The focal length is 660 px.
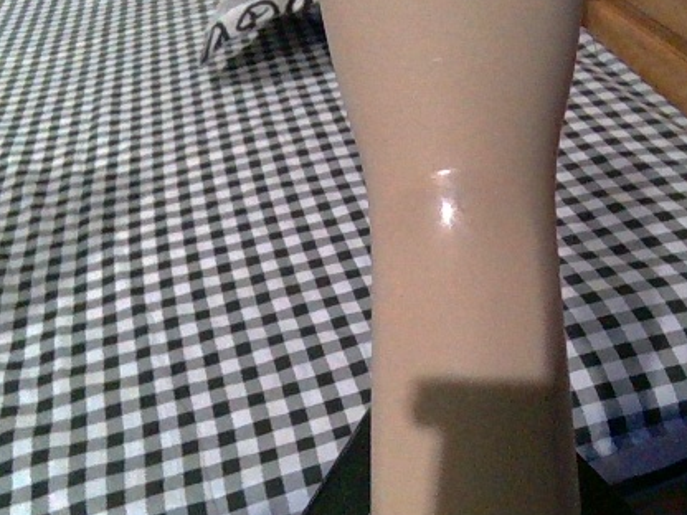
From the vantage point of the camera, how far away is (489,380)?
69 mm

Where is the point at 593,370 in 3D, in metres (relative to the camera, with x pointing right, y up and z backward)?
(0.145, -0.066, -0.369)

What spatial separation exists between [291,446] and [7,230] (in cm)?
34.8

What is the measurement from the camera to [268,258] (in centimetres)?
49.3

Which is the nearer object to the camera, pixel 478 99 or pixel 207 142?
pixel 478 99

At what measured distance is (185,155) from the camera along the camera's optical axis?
2.016 feet

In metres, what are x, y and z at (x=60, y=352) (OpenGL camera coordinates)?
(-0.190, -0.064, -0.454)

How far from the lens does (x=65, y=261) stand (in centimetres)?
52.6

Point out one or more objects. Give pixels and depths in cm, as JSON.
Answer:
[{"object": "beige handle", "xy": [461, 203], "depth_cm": 7.7}]

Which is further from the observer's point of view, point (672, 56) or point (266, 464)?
point (672, 56)

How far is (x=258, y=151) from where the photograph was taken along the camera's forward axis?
23.71 inches

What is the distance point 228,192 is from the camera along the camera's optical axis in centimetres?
56.2

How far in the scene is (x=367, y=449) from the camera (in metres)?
0.084

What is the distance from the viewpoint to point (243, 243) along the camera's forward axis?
0.510m

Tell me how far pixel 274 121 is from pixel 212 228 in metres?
0.157

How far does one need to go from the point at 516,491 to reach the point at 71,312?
1.533 ft

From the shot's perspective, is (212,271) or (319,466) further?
(212,271)

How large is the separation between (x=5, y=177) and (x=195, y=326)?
0.308m
